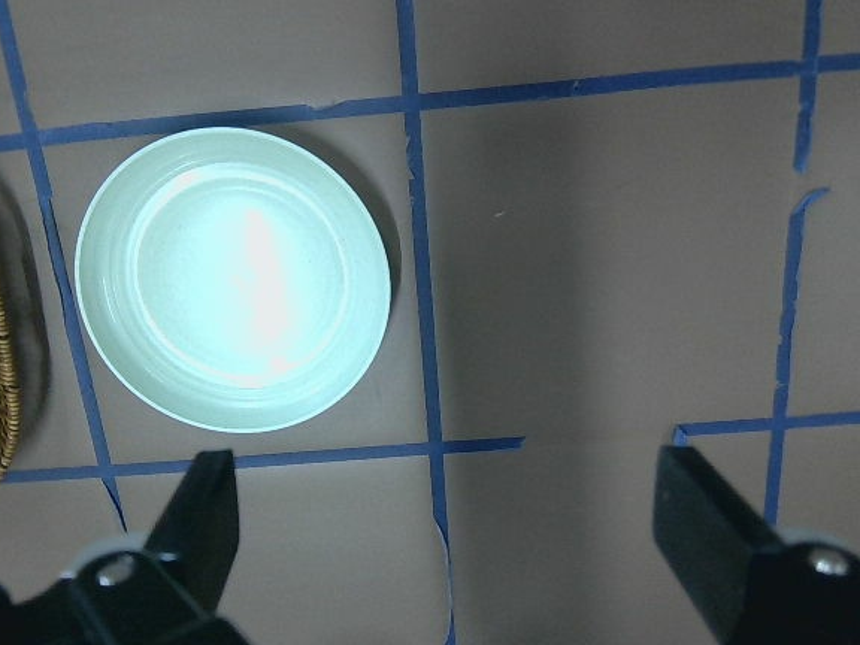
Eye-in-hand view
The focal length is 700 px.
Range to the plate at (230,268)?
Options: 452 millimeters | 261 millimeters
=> 452 millimeters
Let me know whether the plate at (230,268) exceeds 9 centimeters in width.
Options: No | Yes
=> Yes
